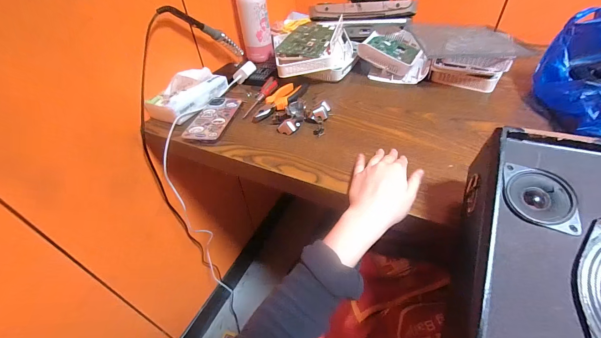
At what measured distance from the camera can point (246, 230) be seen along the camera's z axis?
1011mm

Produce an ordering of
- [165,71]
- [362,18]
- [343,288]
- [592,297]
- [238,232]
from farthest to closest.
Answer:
[238,232], [362,18], [165,71], [343,288], [592,297]

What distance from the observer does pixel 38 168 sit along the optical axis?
387 millimetres

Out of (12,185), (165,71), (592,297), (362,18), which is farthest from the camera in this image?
(362,18)

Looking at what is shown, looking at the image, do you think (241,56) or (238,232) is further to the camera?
(238,232)

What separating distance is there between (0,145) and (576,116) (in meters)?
0.812

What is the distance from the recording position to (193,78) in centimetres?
50.8

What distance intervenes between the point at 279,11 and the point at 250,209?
688 millimetres

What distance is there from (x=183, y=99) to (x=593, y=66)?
2.502 feet

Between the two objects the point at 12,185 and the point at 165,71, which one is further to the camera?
the point at 165,71

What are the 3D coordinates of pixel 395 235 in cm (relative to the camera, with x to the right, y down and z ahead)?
(17.3, 12.2, 49.0)

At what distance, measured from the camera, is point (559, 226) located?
0.222 metres

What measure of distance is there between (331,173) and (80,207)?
1.423 ft

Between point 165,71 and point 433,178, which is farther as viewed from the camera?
point 165,71

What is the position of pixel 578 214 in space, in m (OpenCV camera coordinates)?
(0.229, 0.038, 0.221)

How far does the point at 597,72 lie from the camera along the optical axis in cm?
47.3

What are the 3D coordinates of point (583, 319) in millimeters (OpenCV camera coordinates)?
(204, 108, 193)

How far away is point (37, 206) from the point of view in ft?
1.291

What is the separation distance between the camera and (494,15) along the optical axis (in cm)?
68.1

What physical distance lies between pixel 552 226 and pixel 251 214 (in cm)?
90.2

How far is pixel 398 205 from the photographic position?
0.316 m

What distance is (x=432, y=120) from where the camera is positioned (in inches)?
18.64

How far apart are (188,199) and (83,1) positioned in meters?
0.429
